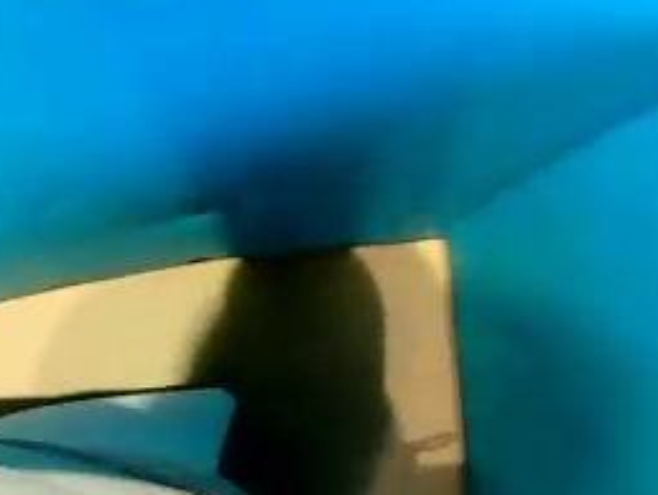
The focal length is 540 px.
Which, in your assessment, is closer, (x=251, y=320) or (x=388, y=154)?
(x=388, y=154)

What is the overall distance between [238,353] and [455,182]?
8.3 centimetres

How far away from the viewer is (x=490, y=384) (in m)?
0.145

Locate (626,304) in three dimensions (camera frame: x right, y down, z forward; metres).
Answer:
(0.054, 0.008, 0.087)

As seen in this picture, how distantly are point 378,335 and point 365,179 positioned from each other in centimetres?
7.0

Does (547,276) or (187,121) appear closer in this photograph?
(187,121)

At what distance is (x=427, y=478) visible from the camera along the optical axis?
0.160 m

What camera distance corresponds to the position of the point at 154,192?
97 mm

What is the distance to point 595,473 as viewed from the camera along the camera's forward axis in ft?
0.308

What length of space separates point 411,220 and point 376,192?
33 millimetres

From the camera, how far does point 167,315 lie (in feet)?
0.517

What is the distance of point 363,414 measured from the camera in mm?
161

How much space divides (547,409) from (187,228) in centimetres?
9.4

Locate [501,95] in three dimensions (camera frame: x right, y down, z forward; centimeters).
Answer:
(2.5, -2.4, 7.6)

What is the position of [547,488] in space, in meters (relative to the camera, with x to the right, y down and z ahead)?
(0.054, 0.056, 0.113)

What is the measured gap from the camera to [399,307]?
169mm

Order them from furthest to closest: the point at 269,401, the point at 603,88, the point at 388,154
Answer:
the point at 269,401, the point at 388,154, the point at 603,88

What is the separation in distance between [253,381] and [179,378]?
0.075 ft

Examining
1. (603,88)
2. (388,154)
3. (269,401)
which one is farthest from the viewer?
(269,401)

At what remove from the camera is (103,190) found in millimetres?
91

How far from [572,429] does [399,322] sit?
7.3 cm

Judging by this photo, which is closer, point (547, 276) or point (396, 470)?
point (547, 276)

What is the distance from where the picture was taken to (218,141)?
0.082m
